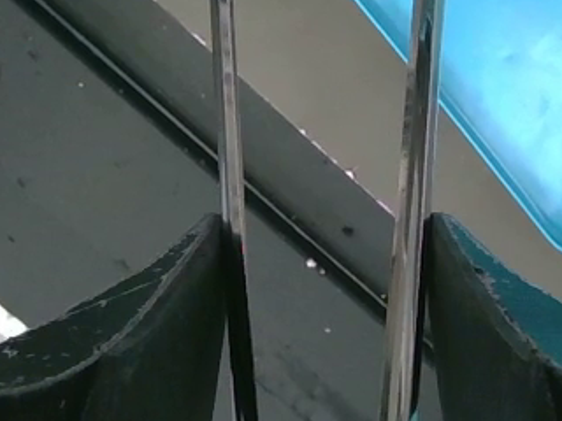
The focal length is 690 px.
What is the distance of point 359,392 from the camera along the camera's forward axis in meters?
0.331

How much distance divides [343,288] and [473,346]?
219 millimetres

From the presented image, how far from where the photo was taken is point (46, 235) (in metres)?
0.323

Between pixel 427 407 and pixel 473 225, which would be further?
pixel 427 407

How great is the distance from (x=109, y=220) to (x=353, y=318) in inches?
4.67

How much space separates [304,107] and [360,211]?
0.054 metres

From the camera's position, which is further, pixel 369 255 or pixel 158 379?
pixel 369 255

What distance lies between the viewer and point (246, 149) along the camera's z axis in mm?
310

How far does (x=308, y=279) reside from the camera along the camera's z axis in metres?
0.317

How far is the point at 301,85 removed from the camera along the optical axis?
0.287 metres

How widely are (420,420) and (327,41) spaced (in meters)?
0.184

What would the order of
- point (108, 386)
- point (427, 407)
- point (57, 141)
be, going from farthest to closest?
point (427, 407) → point (57, 141) → point (108, 386)

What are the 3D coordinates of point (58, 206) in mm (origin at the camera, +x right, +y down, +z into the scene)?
(-98, -3, 318)

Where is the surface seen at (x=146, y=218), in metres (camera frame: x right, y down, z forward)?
(-0.059, 0.003, 0.315)

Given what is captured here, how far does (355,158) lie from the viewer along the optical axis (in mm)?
295

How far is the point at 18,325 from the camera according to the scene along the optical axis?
0.341 meters

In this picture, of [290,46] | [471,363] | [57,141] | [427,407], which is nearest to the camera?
[471,363]

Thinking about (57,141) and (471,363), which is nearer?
(471,363)

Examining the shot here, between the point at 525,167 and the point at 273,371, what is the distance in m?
0.150

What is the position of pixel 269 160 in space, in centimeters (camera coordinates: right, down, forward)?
(-0.5, -2.3, 30.9)

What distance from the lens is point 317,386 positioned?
0.333 metres

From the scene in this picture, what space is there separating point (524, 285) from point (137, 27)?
0.777 feet

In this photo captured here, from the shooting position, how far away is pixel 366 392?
0.331 metres
